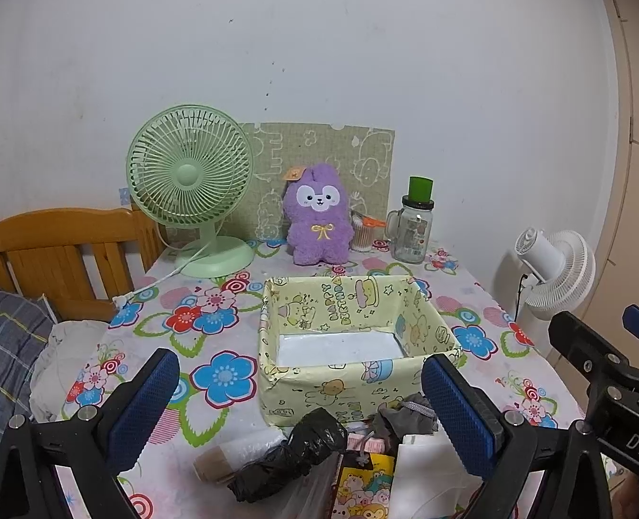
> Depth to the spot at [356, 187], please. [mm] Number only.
692
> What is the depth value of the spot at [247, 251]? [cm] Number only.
61.3
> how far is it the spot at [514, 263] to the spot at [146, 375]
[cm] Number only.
107.1
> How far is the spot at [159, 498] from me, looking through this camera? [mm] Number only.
172
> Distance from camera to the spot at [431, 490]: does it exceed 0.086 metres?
Yes
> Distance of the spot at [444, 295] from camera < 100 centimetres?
Yes
